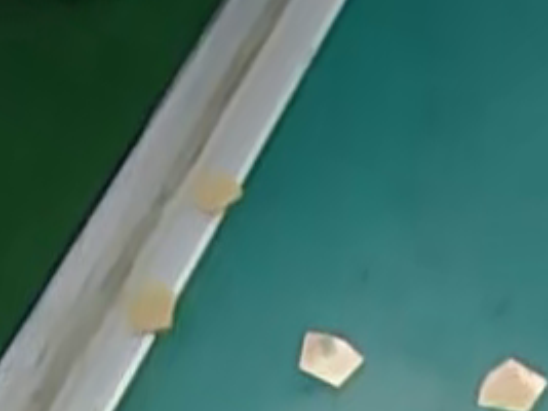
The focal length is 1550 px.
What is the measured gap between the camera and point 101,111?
0.508 m

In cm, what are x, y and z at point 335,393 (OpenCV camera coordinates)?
(1.7, 5.2, 42.9)

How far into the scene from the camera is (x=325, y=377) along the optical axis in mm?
431

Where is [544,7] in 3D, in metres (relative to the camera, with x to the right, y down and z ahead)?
(0.084, -0.062, 0.500)

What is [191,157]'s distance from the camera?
48.4 cm

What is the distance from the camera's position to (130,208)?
47.2 cm

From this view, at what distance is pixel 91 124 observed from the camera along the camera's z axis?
505 millimetres

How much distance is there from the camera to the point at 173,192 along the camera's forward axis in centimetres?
47.8

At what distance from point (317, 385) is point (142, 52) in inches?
5.94

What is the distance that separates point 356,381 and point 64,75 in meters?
0.156

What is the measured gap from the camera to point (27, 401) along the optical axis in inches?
16.70

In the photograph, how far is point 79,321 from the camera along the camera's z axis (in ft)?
1.432

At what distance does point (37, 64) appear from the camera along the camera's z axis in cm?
51.4

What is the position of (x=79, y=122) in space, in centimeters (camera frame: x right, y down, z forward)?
(-6.4, -2.7, 50.6)
